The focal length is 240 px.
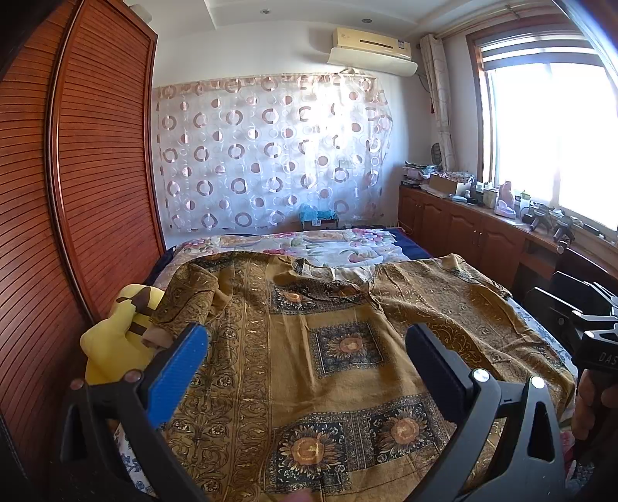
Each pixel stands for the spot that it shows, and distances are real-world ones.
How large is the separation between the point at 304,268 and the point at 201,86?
6.816ft

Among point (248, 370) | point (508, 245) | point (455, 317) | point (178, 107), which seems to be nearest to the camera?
point (248, 370)

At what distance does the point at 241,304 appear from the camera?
0.378 metres

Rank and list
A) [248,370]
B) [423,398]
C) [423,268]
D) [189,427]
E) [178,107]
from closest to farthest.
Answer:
[189,427], [423,398], [248,370], [423,268], [178,107]

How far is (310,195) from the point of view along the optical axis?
212.7cm

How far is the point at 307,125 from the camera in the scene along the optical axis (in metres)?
1.859

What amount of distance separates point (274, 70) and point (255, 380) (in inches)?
88.99

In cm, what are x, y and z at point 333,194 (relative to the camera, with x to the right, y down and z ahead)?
(24.1, -58.5, 214.9)

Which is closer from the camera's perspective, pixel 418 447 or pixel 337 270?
pixel 418 447

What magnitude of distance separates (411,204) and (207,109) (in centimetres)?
207.2

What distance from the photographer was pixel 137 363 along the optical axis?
0.344 m

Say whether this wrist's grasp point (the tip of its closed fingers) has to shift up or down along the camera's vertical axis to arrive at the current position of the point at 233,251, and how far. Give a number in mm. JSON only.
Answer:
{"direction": "up", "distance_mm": 46}

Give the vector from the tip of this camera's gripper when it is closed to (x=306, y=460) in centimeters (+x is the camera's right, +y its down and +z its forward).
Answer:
(0.0, 15.0, 2.7)

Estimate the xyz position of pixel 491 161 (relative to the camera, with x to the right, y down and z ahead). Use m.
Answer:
(1.585, -0.824, 1.461)

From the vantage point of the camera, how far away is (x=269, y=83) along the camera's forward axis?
1649mm

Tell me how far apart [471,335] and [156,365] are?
1.295ft

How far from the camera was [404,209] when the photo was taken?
87.73 inches

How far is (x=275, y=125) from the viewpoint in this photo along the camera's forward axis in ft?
5.968

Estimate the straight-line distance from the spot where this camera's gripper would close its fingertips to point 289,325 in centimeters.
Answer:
23.5

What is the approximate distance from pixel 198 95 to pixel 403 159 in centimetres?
205.1

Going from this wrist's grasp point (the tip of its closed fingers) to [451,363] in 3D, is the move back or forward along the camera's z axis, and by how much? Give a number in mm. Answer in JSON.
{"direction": "back", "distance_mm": 63}

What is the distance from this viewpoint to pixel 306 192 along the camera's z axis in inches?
83.15

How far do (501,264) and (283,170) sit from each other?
6.095ft

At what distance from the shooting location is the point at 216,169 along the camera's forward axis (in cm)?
188.5

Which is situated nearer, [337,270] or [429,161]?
[337,270]

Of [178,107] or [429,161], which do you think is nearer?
[178,107]

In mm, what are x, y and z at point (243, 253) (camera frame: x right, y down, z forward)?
(-130, -9, 469)
